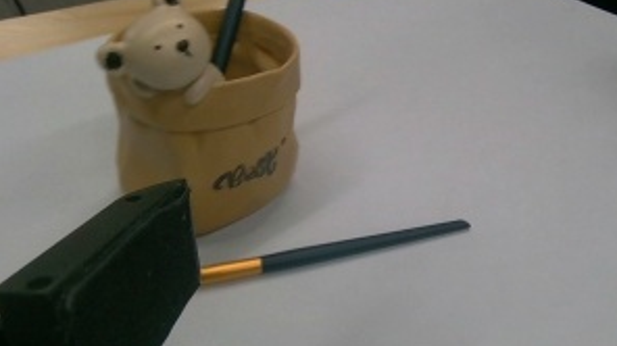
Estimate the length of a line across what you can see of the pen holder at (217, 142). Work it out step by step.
Real span ≈ 8.5 cm
Opposite edges: (120, 173), (297, 90)
Span in the image = √((297 - 120)² + (173 - 90)²) = 195 px
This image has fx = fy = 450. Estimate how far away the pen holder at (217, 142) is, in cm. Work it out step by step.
Distance from the camera = focal length × real span / span in the image = 450 × 8.5 / 195 = 19.6 cm
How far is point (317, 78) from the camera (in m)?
0.33
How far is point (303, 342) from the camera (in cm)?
18.2
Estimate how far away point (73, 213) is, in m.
0.21
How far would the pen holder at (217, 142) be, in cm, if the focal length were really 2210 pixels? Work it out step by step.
Distance from the camera = focal length × real span / span in the image = 2210 × 8.5 / 195 = 96.3 cm
